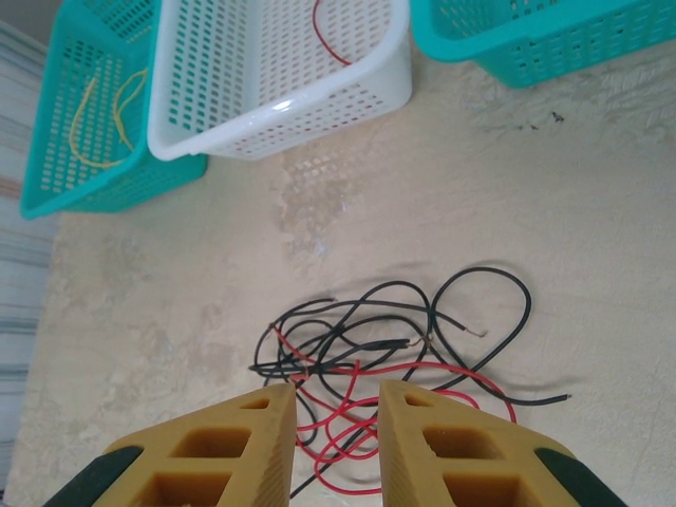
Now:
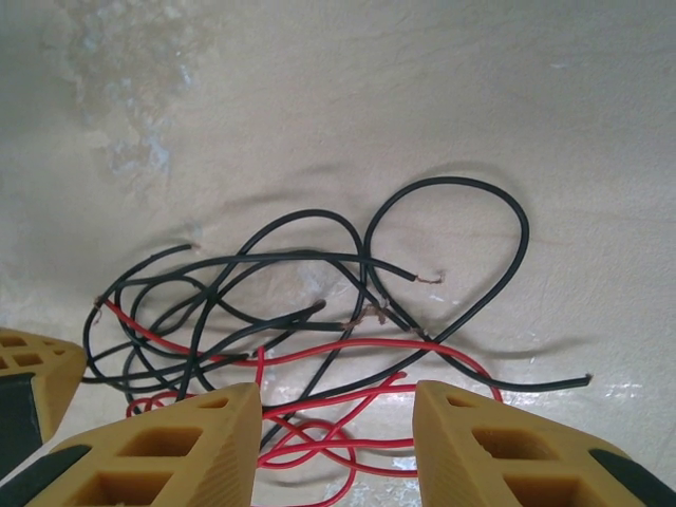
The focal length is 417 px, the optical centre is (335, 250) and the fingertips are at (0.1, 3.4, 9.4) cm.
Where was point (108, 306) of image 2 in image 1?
[274, 330]
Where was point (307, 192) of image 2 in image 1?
[401, 275]
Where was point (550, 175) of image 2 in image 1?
[547, 272]
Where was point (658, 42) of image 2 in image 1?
[605, 204]
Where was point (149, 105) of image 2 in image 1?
[320, 221]
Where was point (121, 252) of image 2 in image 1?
[285, 303]
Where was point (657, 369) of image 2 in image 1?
[624, 407]
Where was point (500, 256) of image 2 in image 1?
[515, 320]
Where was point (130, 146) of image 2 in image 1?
[304, 242]
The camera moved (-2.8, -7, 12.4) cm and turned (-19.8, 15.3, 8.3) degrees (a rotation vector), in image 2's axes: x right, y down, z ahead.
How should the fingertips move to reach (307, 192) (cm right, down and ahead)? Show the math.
In image 1: (401, 275)
Lens distortion: small
Corrected for the turn = (401, 275) rotated by (19.8, -15.3, -8.3) degrees = (281, 125)
Parallax in y = 125 − 192 = -67 px
Pixels from centre = 125 − 250 = -125 px
Depth = (focal length × move down − pixels from centre × move ahead) ÷ parallax = (417 × (-7) − (-125) × 12.4) ÷ (-67) = (-2919 − (-1550)) ÷ (-67) = -1369 ÷ (-67) = 20.4 cm
Right of the camera = (x − centre x) × depth ÷ focal length = (307 − 335) × 20.4 ÷ 417 = -1.4 cm
Down from the camera = (y − centre y) × depth ÷ focal length = (192 − 250) × 20.4 ÷ 417 = -2.8 cm
Offset = (right, down, depth) − fingertips = (-1.4, -2.8, 20.4) − (0.1, 3.4, 9.4) = (-1.5, -6.2, 11.0) cm
Between the fingers? no
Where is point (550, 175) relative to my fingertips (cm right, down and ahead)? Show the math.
In image 1: (547, 272)
Lens distortion: small
Corrected for the turn = (547, 272) rotated by (19.8, -15.3, -8.3) degrees = (418, 106)
Parallax in x = 418 − 550 = -132 px
Pixels from centre = 418 − 335 = 83 px
Depth = (focal length × move right − pixels from centre × move ahead) ÷ parallax = (417 × (-2.8) − 83 × 12.4) ÷ (-132) = (-1167.6 − 1029.2) ÷ (-132) = -2196.8 ÷ (-132) = 16.6 cm
Right of the camera = (x − centre x) × depth ÷ focal length = (550 − 335) × 16.6 ÷ 417 = 8.6 cm
Down from the camera = (y − centre y) × depth ÷ focal length = (175 − 250) × 16.6 ÷ 417 = -3.0 cm
Offset = (right, down, depth) − fingertips = (8.6, -3.0, 16.6) − (0.1, 3.4, 9.4) = (8.5, -6.4, 7.2) cm
Between the fingers? no
